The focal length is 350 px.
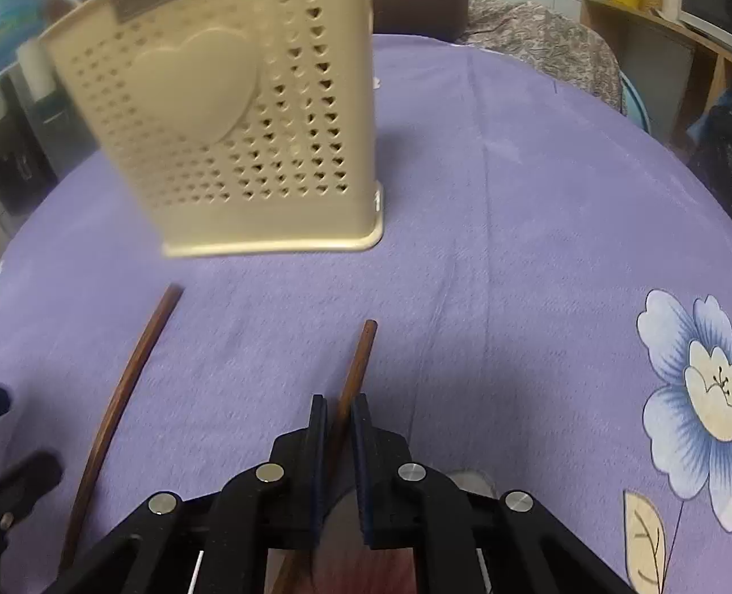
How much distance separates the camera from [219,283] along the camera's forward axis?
0.560ft

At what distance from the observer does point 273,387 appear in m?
0.135

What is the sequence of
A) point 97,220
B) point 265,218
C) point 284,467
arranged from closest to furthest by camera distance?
1. point 284,467
2. point 265,218
3. point 97,220

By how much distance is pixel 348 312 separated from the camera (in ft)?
0.508

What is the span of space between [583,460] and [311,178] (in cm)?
16.4

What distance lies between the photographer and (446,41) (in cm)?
54.2

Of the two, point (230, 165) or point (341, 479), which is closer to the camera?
point (341, 479)

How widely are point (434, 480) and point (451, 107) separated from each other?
0.311 meters

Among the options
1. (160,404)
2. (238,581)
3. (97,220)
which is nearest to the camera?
(238,581)

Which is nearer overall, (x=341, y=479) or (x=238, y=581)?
(x=238, y=581)

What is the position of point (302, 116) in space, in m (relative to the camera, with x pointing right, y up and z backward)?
(-0.023, 0.070, -0.120)

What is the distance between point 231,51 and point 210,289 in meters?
0.117

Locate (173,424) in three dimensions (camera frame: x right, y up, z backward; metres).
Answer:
(-0.081, -0.054, -0.125)

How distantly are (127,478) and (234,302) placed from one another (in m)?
0.100

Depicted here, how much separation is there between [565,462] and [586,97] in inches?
17.27

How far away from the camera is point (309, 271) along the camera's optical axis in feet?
0.563

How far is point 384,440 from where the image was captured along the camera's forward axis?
0.094 metres

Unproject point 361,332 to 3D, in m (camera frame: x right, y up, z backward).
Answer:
(-0.002, -0.015, -0.149)

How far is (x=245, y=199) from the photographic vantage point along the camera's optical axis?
15.4 centimetres

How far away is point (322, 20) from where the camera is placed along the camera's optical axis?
0.286 feet

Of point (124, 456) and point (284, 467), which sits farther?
point (124, 456)

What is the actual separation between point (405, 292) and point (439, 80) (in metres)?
0.302

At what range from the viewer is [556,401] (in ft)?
0.405
